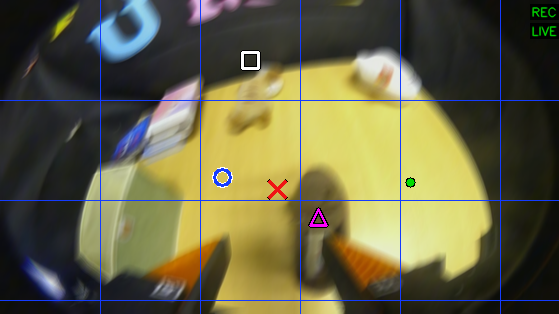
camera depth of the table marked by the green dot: 309mm
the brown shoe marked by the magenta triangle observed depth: 248mm
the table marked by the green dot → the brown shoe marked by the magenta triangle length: 216mm
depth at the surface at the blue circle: 434mm
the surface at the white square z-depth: 669mm
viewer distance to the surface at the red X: 379mm
